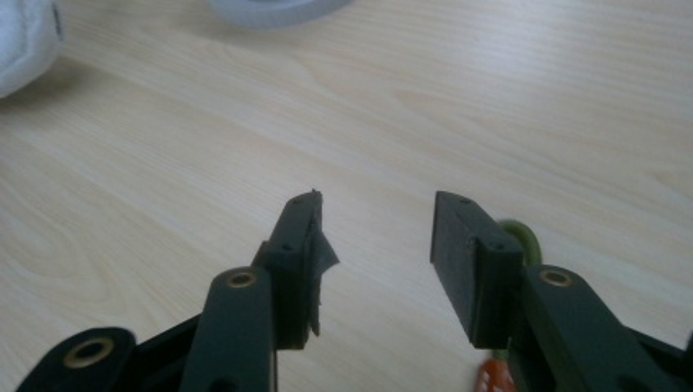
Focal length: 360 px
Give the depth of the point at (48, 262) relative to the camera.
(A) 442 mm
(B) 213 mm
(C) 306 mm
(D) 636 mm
(B)
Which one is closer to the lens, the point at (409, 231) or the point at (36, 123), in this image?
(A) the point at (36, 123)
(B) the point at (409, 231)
(B)
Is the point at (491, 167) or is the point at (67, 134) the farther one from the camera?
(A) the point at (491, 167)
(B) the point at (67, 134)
(B)
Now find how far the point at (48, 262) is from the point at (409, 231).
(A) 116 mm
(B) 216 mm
(B)
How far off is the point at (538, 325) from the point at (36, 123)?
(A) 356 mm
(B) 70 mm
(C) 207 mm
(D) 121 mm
(A)
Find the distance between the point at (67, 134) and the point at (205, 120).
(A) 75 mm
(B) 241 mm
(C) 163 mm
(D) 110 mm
(D)
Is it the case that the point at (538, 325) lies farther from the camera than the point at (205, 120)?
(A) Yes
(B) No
(B)
